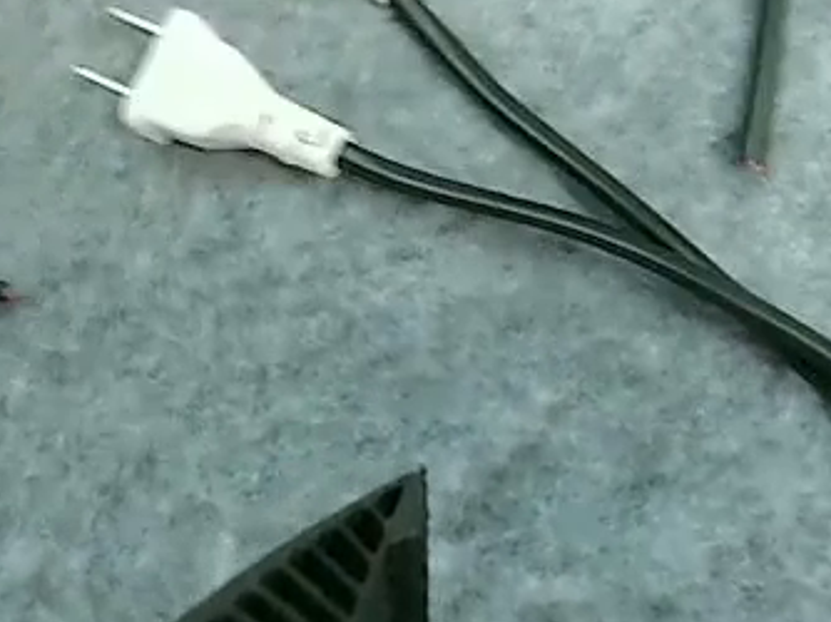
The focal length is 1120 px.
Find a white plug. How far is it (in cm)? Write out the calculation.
Pixel: (197, 95)
Endpoints: (184, 142), (248, 59)
Apparent span = √((248 − 184)² + (142 − 59)²) = 105 px
Real span ≈ 1.9 cm
Depth = focal length × real span ÷ apparent span = 1120 × 1.9 ÷ 105 = 20.3 cm
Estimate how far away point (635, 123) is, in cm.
19.6
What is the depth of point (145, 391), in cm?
20.3
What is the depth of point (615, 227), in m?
0.186
